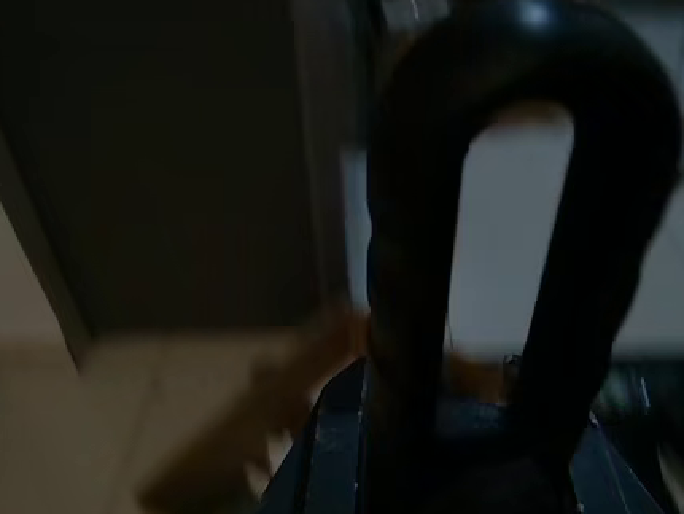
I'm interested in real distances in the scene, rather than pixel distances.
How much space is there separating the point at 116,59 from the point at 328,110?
303 mm

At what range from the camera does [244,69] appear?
93.7 cm

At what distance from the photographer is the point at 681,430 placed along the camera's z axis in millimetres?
868

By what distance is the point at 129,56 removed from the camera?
938mm

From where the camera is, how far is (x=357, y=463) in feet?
0.223

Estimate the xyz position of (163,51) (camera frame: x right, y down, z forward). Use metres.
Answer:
(-0.247, -0.285, 0.930)

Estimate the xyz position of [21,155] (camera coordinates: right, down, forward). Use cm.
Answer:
(-49.3, -15.5, 103.6)

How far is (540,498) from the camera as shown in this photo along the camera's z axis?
2.66 inches

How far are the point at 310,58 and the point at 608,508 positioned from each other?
91.8cm

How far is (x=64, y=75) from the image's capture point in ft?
3.154

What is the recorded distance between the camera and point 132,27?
91.7 centimetres

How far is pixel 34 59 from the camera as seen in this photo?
95.3 cm

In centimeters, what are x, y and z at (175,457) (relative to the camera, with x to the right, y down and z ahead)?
(-20.7, 25.1, 79.8)

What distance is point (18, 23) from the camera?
0.931 metres
